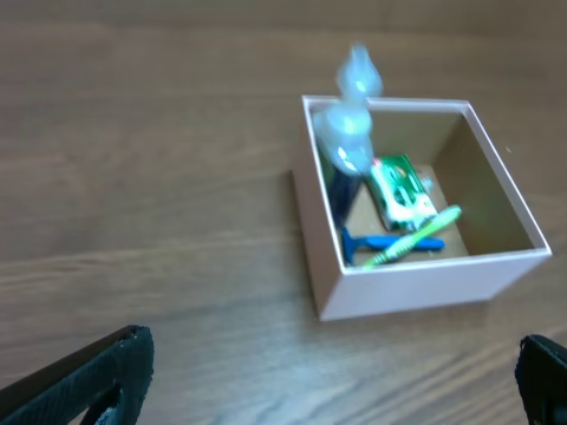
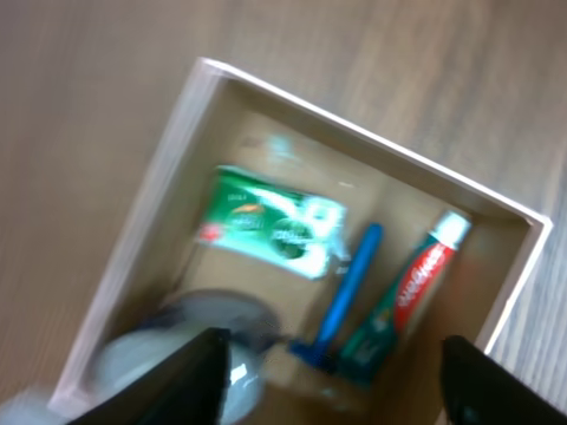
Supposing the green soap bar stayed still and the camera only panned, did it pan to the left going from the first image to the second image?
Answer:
no
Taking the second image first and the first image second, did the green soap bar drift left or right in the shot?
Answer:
right
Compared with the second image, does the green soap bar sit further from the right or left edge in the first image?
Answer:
left
